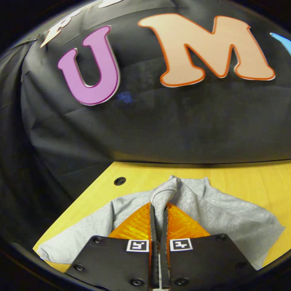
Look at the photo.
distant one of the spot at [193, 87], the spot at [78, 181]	The spot at [78, 181]
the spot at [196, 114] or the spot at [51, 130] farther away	The spot at [51, 130]
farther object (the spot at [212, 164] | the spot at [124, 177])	The spot at [124, 177]
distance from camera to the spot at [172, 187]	14 cm
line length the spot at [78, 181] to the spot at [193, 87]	80 cm
